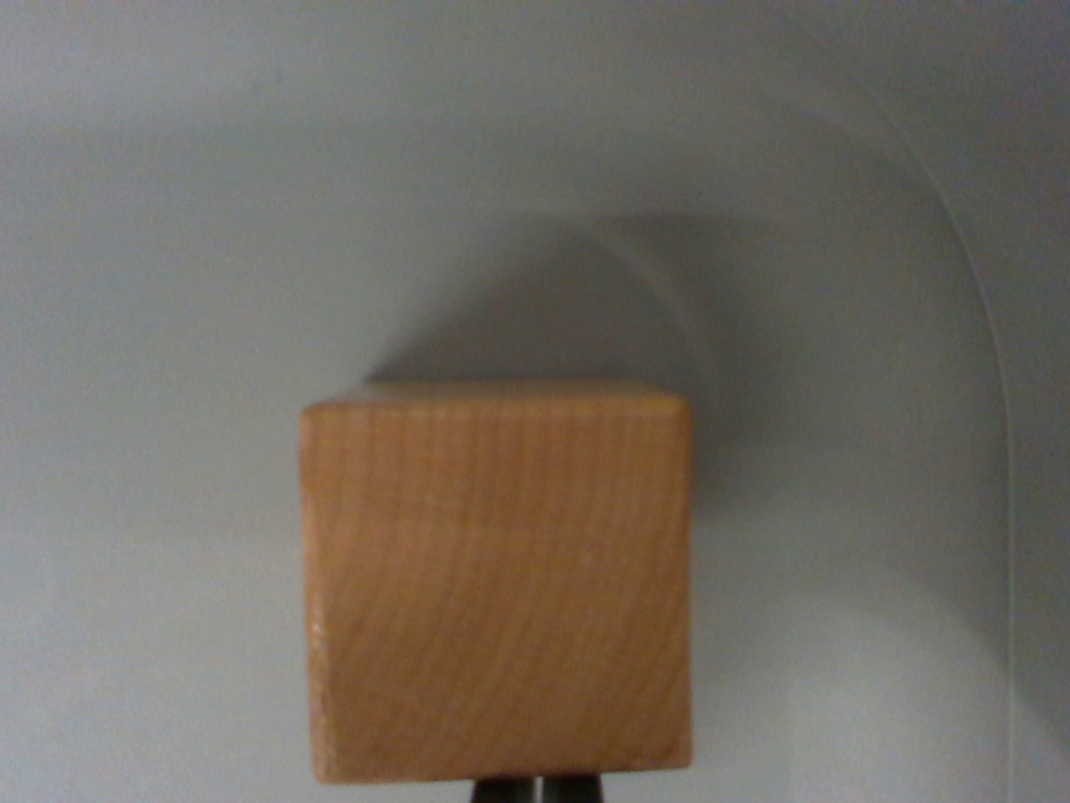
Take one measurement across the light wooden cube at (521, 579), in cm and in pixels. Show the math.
Physical size ≈ 4.3 cm
Opposite edges: (305, 587), (689, 574)
Apparent size = √((689 − 305)² + (587 − 574)²) = 384 px
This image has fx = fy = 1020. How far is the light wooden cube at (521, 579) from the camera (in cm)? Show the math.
Distance = focal length × physical size ÷ apparent size = 1020 × 4.3 ÷ 384 = 11.4 cm
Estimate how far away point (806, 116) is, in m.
0.15
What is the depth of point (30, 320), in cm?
15.3
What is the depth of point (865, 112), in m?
0.15
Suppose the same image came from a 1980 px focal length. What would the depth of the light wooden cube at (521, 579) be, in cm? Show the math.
Distance = focal length × physical size ÷ apparent size = 1980 × 4.3 ÷ 384 = 22.2 cm
